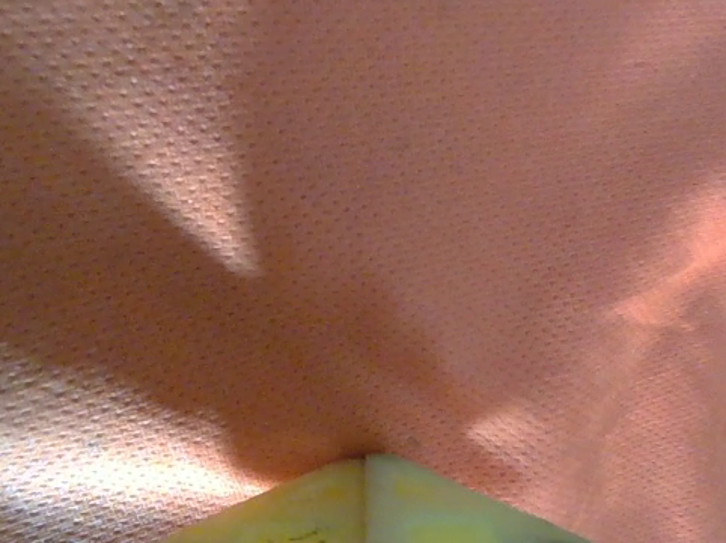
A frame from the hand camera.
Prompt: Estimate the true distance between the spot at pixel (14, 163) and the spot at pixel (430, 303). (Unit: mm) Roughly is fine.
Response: Around 57 millimeters, point to point.

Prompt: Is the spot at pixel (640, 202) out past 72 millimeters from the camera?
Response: Yes

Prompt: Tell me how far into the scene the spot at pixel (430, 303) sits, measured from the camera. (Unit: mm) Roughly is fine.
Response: 88 millimeters or so.

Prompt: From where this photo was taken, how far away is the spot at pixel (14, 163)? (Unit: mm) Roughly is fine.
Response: About 63 millimeters from the camera.

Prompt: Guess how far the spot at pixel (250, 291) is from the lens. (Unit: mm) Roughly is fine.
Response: I'd estimate 77 millimeters.

